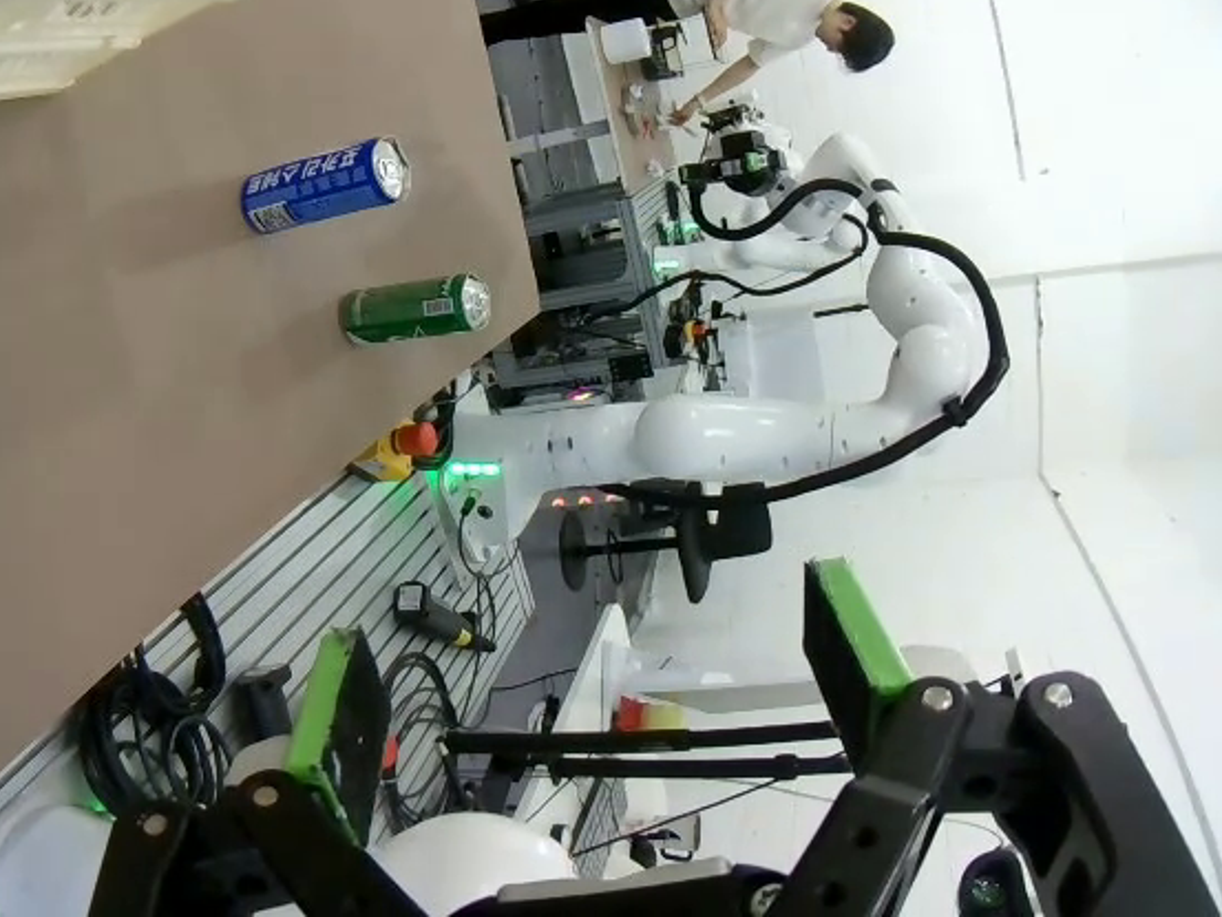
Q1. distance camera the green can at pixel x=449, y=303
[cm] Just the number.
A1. 67.8

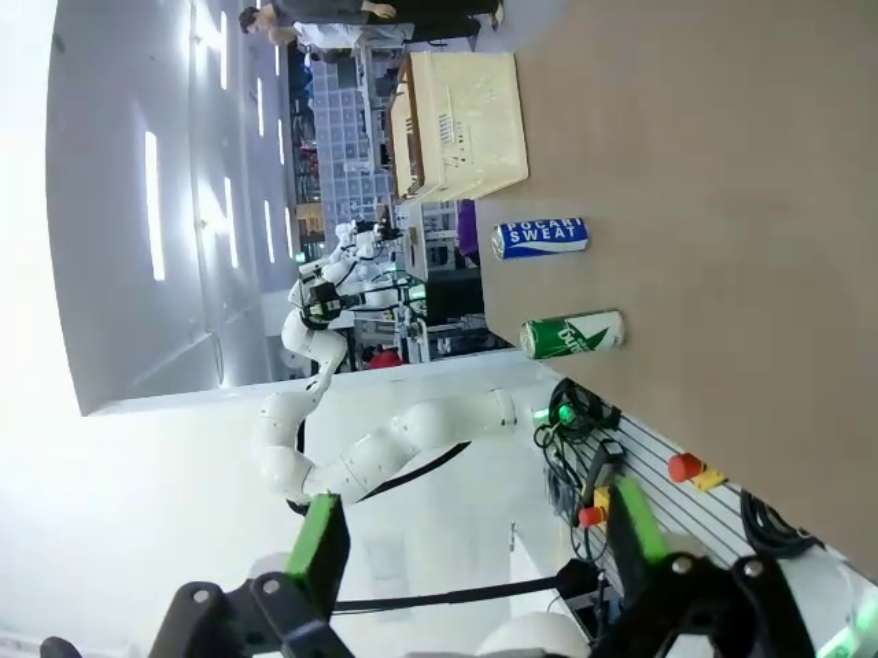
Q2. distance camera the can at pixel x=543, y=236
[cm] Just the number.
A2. 67.8

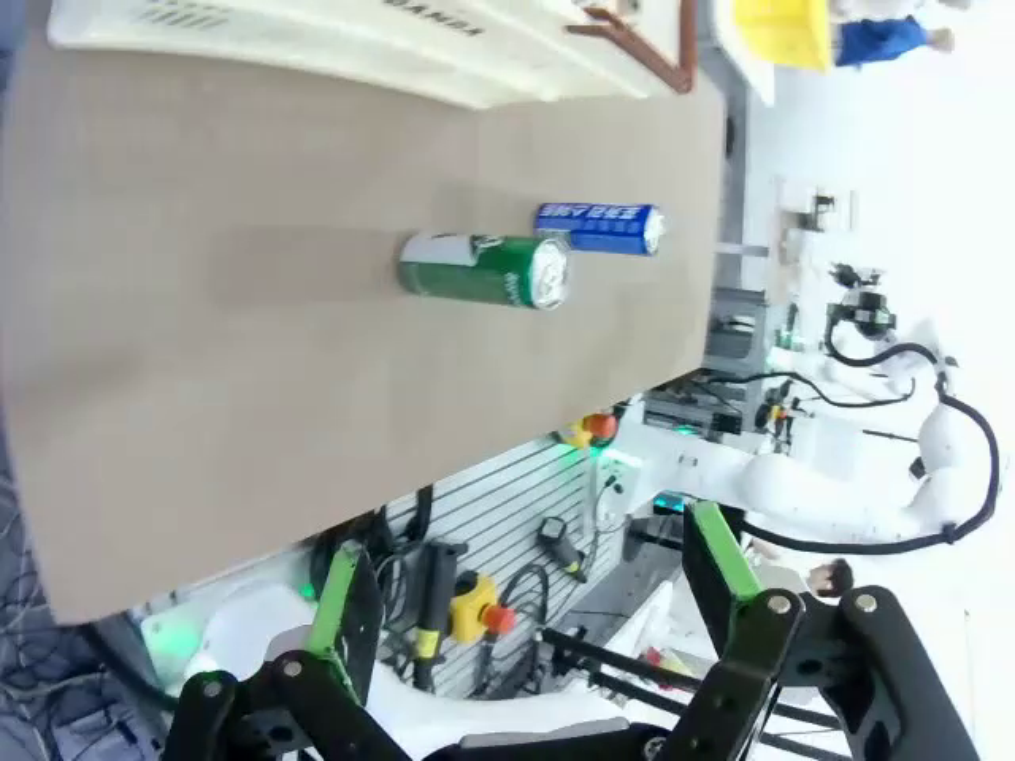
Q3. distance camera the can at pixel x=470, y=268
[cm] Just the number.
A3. 40.6

